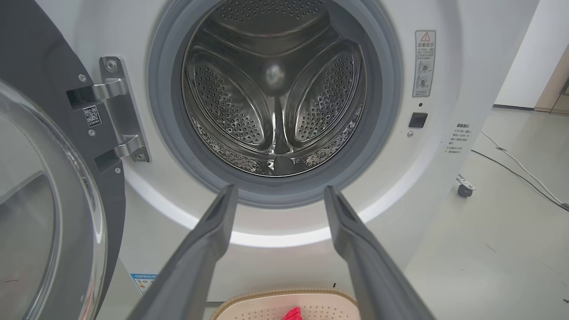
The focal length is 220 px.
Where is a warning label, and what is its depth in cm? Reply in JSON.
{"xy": [425, 38], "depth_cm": 22.4}
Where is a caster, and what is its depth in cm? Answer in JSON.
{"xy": [465, 192], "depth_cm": 92.8}
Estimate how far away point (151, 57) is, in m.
0.227
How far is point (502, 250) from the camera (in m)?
0.700
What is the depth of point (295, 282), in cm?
44.4
